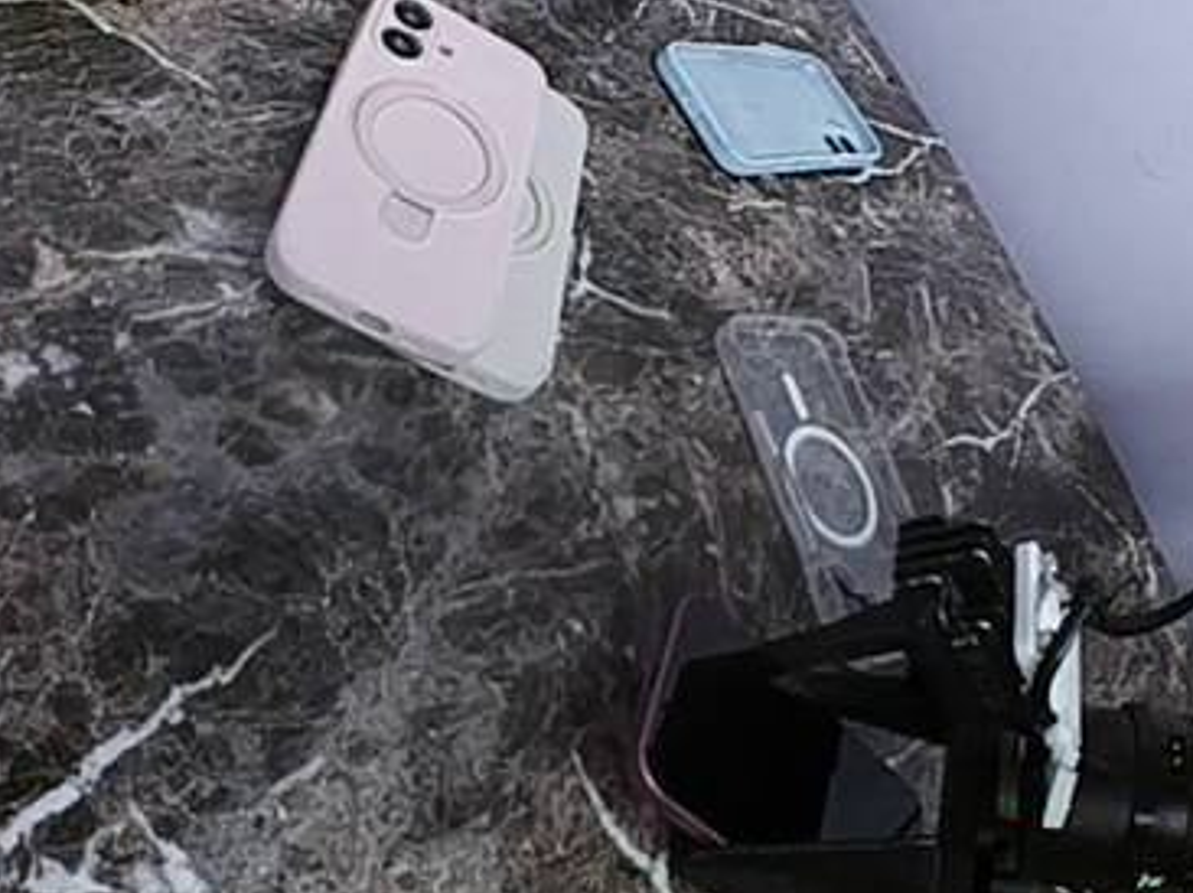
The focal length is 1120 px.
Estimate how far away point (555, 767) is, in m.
0.32
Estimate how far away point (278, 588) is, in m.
0.29
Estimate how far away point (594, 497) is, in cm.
37.3
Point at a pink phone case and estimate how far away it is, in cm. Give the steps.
Pixel: (402, 210)
Endpoints: (313, 130), (518, 216)
Span in the image = sqrt((518 - 313)^2 + (216 - 130)^2) = 222 px
Actual span: about 7.4 cm
Depth = focal length * actual span / span in the image = 1120 * 7.4 / 222 = 37.3 cm
